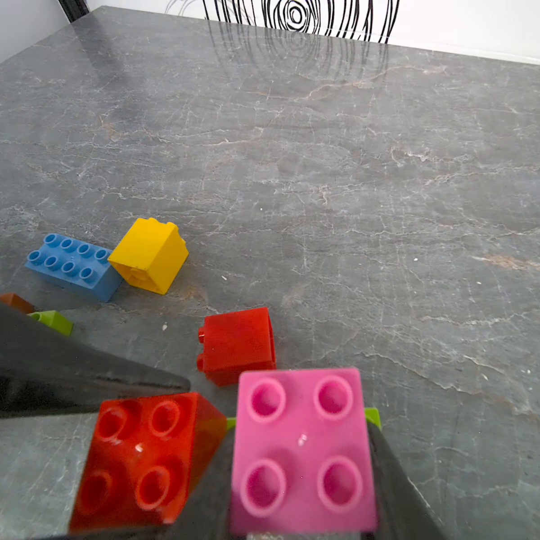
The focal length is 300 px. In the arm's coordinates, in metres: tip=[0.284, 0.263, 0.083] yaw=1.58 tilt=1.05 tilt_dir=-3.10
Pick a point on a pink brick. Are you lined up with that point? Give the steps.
Pink brick: pixel (301, 449)
Spot straight below the gripper: (302, 441)
Gap right in the picture ≈ 0.001 m
Gap up in the picture ≈ -0.004 m
Picture right, in the arm's axes = (cos(yaw), sin(yaw)) = (cos(1.58), sin(1.58)) = (-0.009, 1.000)
Picture up, in the arm's axes = (-sin(yaw), cos(yaw)) = (-1.000, -0.009)
Move = gap right × picture right + gap up × picture up = 0.001 × (-0.009, 1.000) + (-0.004) × (-1.000, -0.009) = (0.004, 0.001) m
Goal = tip + move = (0.284, 0.263) + (0.004, 0.001) = (0.288, 0.264) m
Distance to move = √(0.004² + 0.001²) = 0.004 m
Lined up (within 0.02 m)? 0.004 < 0.02, so yes
